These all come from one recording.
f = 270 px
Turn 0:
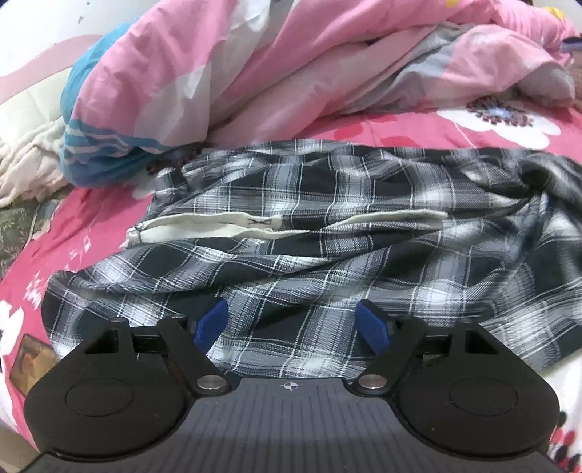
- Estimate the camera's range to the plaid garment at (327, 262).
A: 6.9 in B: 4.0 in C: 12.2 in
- A
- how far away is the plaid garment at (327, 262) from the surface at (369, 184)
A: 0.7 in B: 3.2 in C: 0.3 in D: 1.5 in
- B
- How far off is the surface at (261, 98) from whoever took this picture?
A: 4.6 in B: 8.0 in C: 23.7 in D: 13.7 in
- D
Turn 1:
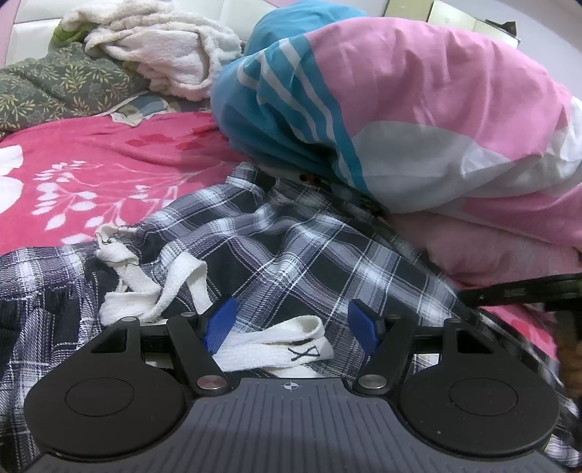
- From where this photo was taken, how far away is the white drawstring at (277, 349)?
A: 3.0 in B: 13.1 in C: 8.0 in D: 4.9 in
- D
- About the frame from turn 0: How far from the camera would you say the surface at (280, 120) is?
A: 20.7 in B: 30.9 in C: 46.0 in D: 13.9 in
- D
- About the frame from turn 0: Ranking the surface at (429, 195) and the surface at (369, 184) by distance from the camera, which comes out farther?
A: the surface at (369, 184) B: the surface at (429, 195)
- A
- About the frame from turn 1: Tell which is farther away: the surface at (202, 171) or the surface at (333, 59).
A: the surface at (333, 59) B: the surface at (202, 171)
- B
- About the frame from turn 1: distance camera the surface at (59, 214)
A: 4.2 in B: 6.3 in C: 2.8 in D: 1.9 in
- B
